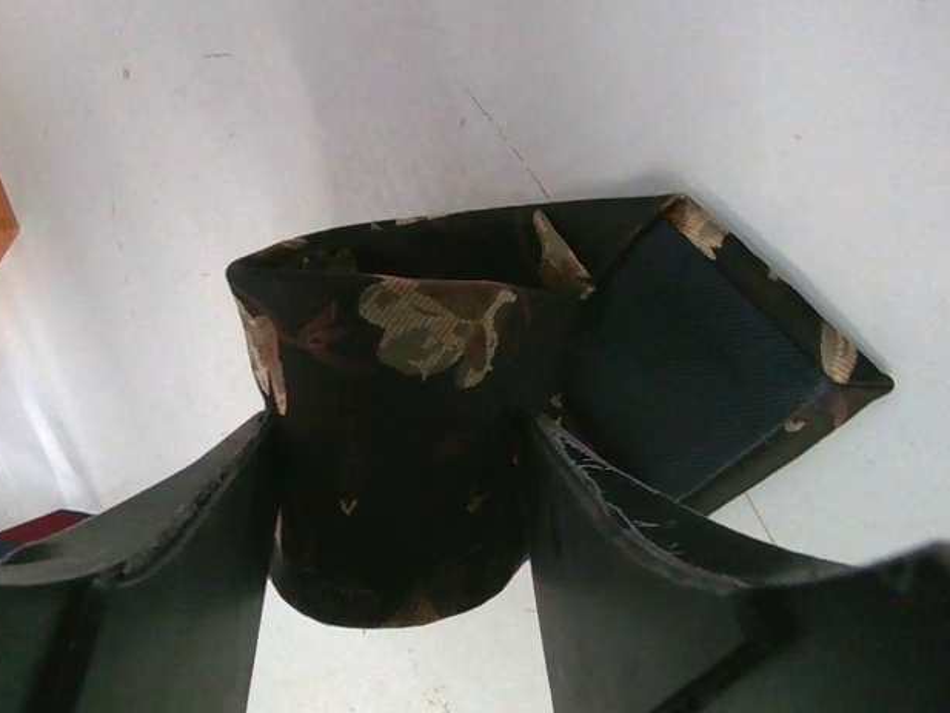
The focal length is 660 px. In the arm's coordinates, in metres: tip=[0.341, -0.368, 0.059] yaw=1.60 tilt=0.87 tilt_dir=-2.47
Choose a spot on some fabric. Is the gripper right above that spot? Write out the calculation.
Fabric: at (573, 311)
Where the gripper would land: (501, 376)
Error right in the picture ~ 0.026 m
Error up in the picture ~ 0.023 m
Picture right, in the arm's axes = (cos(yaw), sin(yaw)) = (cos(1.60), sin(1.60)) = (-0.029, 1.000)
Picture up, in the arm's axes = (-sin(yaw), cos(yaw)) = (-1.000, -0.029)
Move = error right * picture right + error up * picture up = 0.026 * (-0.029, 1.000) + 0.023 * (-1.000, -0.029) = (-0.024, 0.025) m
Goal = tip + move = (0.341, -0.368) + (-0.024, 0.025) = (0.317, -0.343) m
Distance to move = sqrt((-0.024)**2 + 0.025**2) = 0.035 m
Lined up (within 0.02 m)? 0.035 >= 0.02, so no
